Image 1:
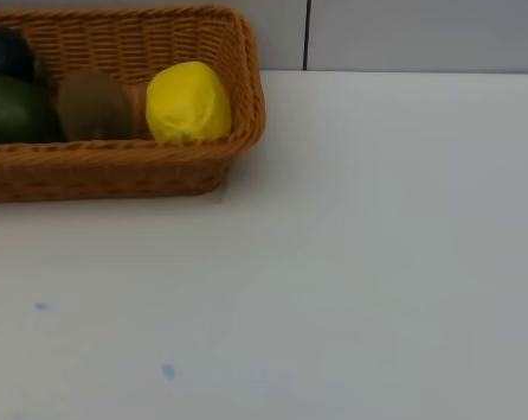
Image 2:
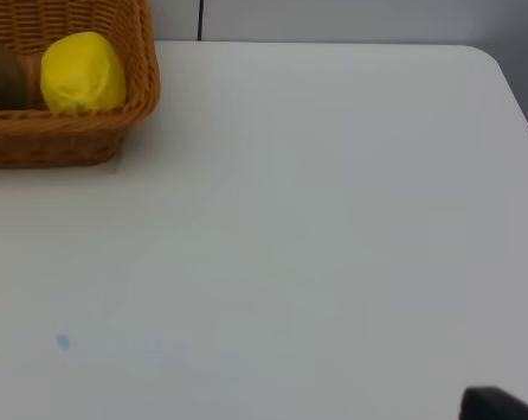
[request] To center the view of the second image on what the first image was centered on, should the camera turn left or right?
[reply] Left.
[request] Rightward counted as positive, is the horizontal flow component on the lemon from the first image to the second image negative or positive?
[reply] Negative.
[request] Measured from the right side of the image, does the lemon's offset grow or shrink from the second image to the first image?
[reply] Shrink.
